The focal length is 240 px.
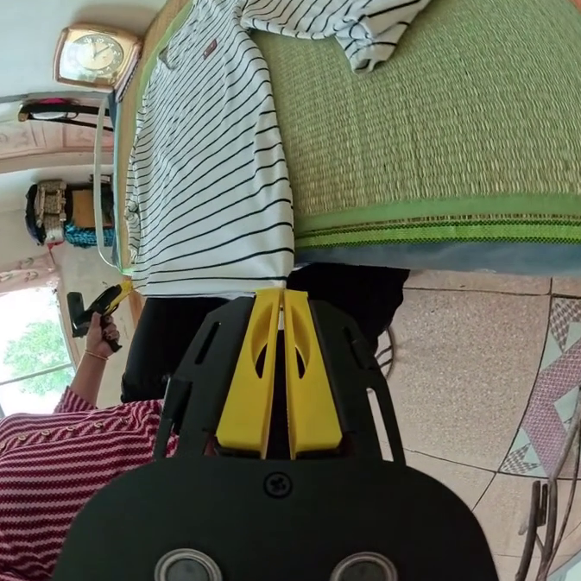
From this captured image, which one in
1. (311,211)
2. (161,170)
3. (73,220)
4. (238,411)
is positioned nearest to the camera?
(238,411)

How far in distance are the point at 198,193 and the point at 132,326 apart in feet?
9.352

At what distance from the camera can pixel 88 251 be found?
2.039 metres

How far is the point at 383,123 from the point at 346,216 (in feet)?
0.242

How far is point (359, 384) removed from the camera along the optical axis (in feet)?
0.242

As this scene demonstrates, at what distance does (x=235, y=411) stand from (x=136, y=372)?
0.365 metres

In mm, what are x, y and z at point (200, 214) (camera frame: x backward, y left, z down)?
(-268, 106, -91)

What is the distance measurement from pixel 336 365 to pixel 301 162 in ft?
0.561

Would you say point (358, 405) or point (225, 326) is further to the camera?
point (225, 326)

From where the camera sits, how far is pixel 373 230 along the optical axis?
6.26 inches

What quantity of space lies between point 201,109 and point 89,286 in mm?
2778

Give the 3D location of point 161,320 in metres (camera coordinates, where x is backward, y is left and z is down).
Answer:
(-0.342, 0.202, 0.046)

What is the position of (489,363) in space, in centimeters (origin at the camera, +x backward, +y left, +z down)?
(-48.7, -51.9, 18.0)

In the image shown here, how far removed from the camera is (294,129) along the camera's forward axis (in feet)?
0.618

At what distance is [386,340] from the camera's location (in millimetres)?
696

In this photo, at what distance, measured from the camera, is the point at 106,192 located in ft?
5.420

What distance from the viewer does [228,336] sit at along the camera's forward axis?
8.8 centimetres

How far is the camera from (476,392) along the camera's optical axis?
1.677 ft

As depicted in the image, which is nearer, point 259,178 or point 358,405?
point 358,405

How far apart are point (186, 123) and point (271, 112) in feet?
0.687

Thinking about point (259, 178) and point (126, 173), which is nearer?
point (259, 178)

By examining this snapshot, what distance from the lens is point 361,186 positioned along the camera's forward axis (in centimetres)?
15.7

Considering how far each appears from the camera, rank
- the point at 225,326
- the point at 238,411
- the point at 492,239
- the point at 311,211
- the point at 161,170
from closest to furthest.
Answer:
the point at 238,411
the point at 225,326
the point at 492,239
the point at 311,211
the point at 161,170
